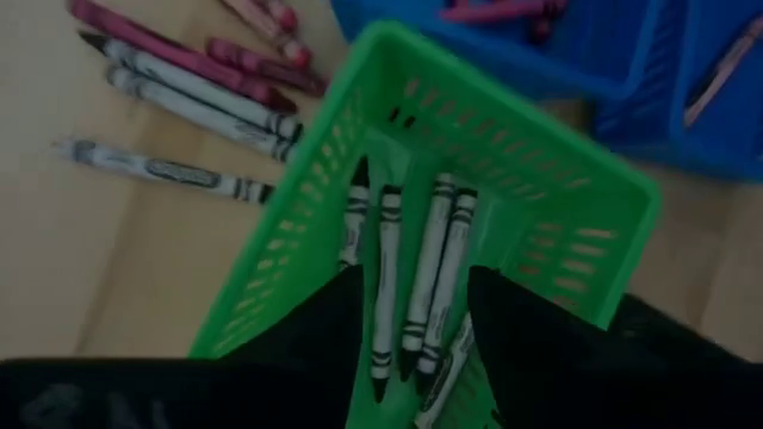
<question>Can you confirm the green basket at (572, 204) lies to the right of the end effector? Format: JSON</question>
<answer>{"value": true}</answer>
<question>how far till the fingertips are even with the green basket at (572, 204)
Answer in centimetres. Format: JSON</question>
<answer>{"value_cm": 4.8}</answer>
